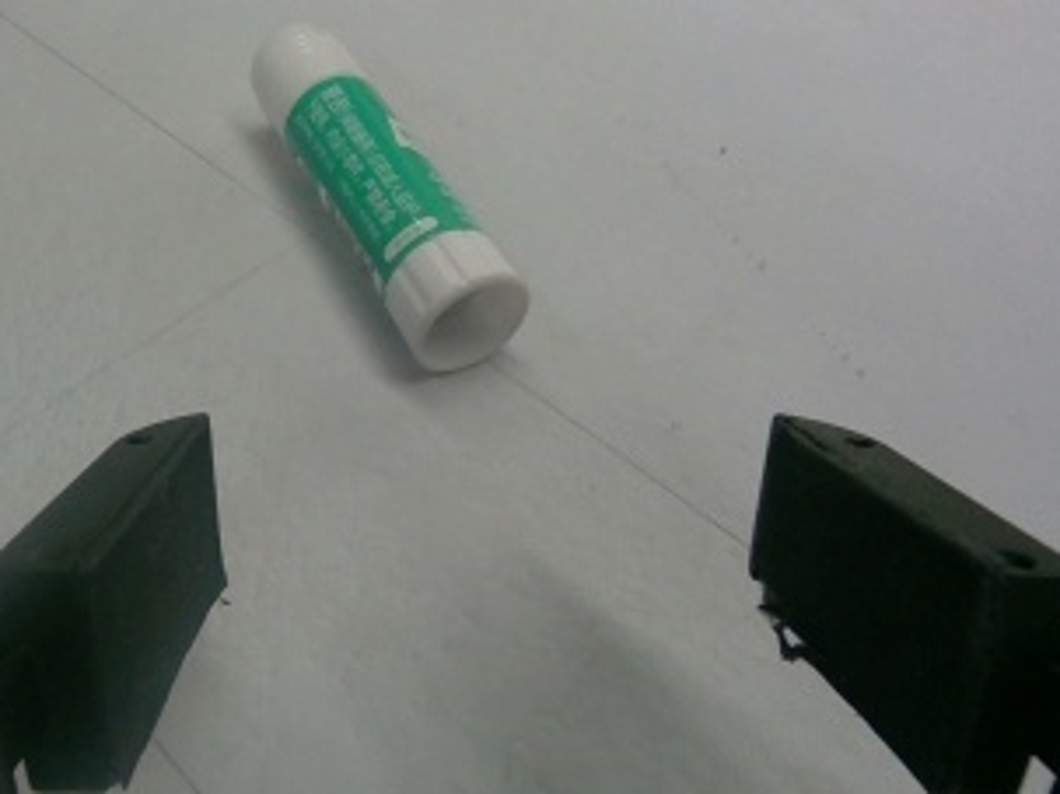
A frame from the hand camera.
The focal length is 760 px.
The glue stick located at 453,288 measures 22 mm across.
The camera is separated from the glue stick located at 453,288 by 141 mm.
